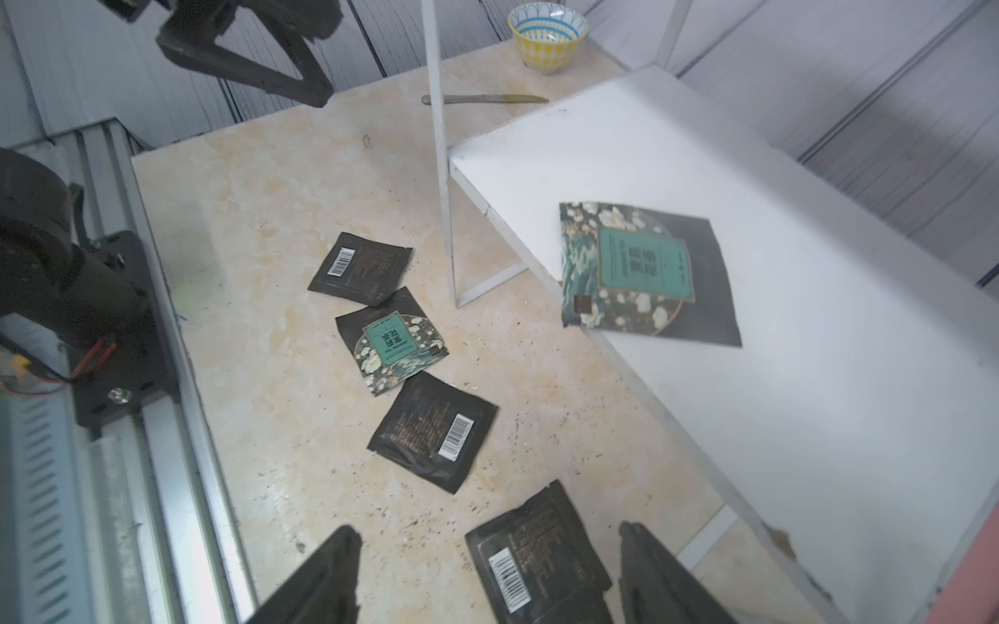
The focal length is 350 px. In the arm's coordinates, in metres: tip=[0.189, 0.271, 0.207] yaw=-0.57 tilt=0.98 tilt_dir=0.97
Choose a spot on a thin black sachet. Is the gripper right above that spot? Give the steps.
Thin black sachet: at (432, 432)
Spot straight below the gripper: (482, 540)
Offset right in the image ≈ -0.044 m
Offset up in the image ≈ 0.074 m
Image right, in the arm's axes = (cos(yaw), sin(yaw)) = (cos(-0.57), sin(-0.57)) = (0.842, -0.540)
Image up, in the arm's axes = (-sin(yaw), cos(yaw)) = (0.540, 0.842)
Move = offset right * image right + offset up * image up = -0.044 * (0.842, -0.540) + 0.074 * (0.540, 0.842) = (0.003, 0.086) m
New position = tip + move = (0.189, 0.271) + (0.003, 0.086) = (0.192, 0.357) m
Length of the move = sqrt(0.003^2 + 0.086^2) = 0.086 m
Lined up (within 0.02 m)? 0.086 >= 0.02, so no
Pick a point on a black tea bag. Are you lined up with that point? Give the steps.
Black tea bag: at (359, 274)
Spot straight below the gripper: (482, 540)
Offset right in the image ≈ -0.135 m
Offset up in the image ≈ 0.226 m
Image right, in the arm's axes = (cos(yaw), sin(yaw)) = (cos(-0.57), sin(-0.57)) = (0.842, -0.540)
Image up, in the arm's axes = (-sin(yaw), cos(yaw)) = (0.540, 0.842)
Move = offset right * image right + offset up * image up = -0.135 * (0.842, -0.540) + 0.226 * (0.540, 0.842) = (0.008, 0.263) m
New position = tip + move = (0.189, 0.271) + (0.008, 0.263) = (0.197, 0.534) m
Length of the move = sqrt(0.008^2 + 0.263^2) = 0.263 m
Lined up (within 0.02 m)? 0.263 >= 0.02, so no
